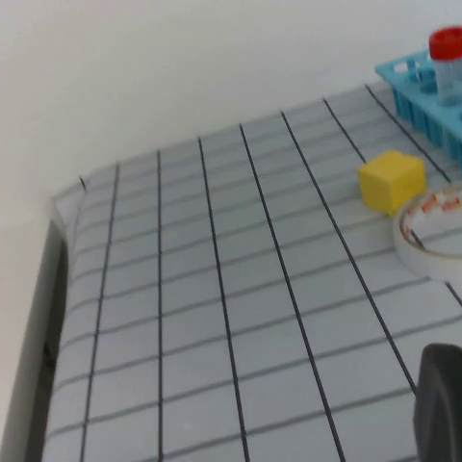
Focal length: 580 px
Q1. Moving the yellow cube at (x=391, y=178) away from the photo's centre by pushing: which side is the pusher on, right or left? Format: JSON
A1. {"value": "left"}

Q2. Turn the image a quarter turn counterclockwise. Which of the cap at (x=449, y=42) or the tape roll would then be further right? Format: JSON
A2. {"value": "the tape roll"}

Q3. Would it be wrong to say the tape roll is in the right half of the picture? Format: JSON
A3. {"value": "no"}

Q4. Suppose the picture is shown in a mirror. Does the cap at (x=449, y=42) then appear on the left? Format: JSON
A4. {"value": "yes"}

